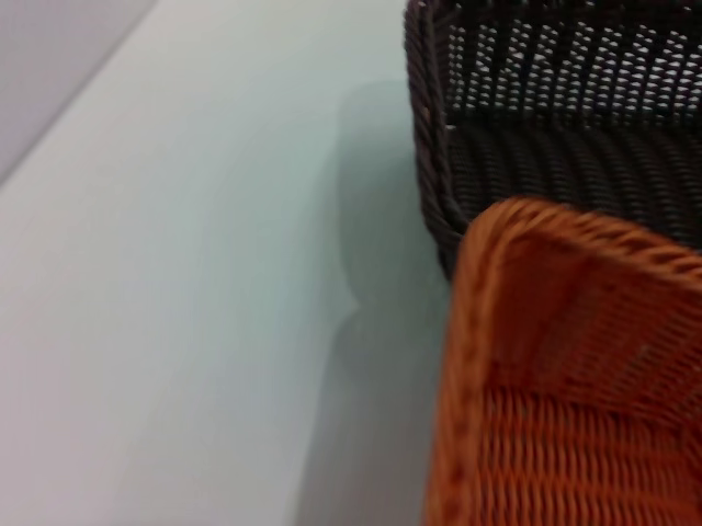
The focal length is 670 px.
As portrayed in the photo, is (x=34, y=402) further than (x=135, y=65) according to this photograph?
No

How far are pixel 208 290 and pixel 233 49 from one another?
21.4cm

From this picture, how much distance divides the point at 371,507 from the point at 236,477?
0.069 m

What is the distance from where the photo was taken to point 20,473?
33.7cm

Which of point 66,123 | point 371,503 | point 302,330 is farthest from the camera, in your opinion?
point 66,123

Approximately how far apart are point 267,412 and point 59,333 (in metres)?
0.127

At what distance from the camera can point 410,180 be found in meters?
0.448

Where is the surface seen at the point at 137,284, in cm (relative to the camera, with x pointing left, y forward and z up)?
(12.2, 39.7, -1.1)

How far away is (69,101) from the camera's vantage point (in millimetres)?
470

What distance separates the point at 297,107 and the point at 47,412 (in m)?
0.261

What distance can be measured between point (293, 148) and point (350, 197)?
0.192ft

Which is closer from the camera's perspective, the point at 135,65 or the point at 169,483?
the point at 169,483

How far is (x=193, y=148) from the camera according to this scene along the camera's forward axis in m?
0.456

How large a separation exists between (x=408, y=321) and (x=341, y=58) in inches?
9.20

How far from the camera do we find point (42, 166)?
1.443 ft

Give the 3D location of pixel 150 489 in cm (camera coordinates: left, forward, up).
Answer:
(9.5, 33.4, -11.1)

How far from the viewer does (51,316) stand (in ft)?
1.257

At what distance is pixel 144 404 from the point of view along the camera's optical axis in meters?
0.357

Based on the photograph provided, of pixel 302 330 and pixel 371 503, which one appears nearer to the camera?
pixel 371 503

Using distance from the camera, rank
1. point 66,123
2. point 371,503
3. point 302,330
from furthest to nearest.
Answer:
1. point 66,123
2. point 302,330
3. point 371,503

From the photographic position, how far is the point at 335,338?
379mm

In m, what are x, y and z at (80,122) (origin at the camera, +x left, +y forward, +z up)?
(0.180, 0.462, 0.099)

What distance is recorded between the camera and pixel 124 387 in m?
0.362
